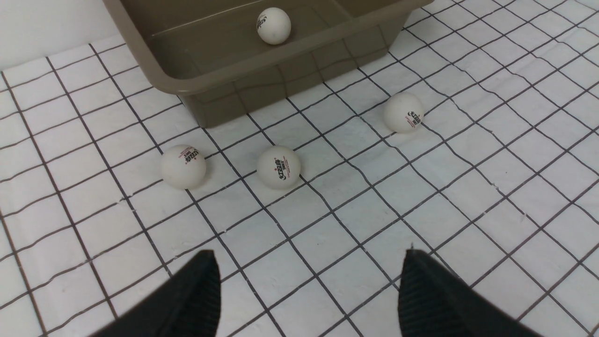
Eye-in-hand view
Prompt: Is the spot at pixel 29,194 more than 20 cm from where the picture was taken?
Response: Yep.

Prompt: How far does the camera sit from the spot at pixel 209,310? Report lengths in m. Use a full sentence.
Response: The distance from the camera to the spot at pixel 209,310 is 0.104 m.

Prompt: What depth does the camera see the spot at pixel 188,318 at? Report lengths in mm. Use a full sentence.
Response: From where the picture was taken, the spot at pixel 188,318 is about 88 mm away.

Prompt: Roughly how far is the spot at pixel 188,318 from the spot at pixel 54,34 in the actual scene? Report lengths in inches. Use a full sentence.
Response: The straight-line distance between the spot at pixel 188,318 and the spot at pixel 54,34 is 19.5 in.

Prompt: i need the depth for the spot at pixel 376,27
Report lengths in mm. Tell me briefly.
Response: The spot at pixel 376,27 sits 429 mm from the camera.

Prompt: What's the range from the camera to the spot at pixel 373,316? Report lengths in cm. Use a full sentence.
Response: The distance from the camera to the spot at pixel 373,316 is 33.1 cm.

